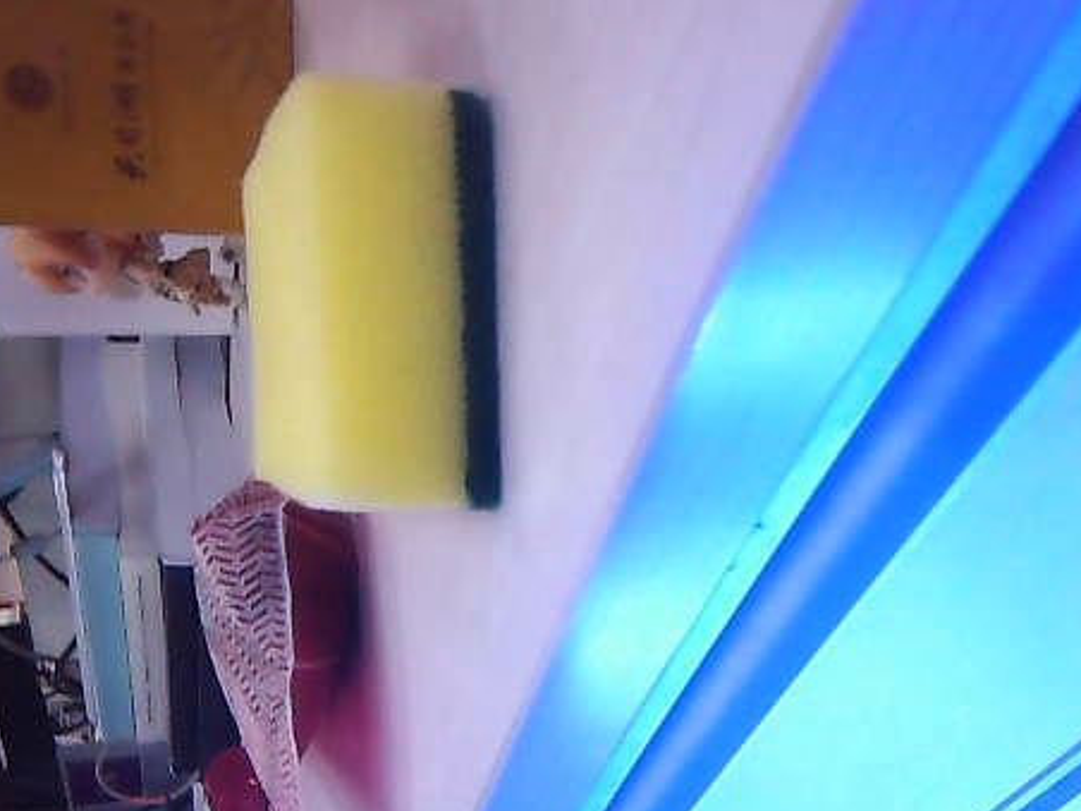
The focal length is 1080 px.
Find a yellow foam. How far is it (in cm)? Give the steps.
Position in the image: (352, 175)
Opposite edges: (345, 80), (364, 508)
Size in the image = √((364 - 345)² + (508 - 80)²) = 428 px
True size ≈ 6.8 cm
Distance = focal length · true size / size in the image = 1080 · 6.8 / 428 = 17.2 cm
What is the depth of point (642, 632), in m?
0.173
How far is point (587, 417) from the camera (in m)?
0.152
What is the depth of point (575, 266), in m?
0.153
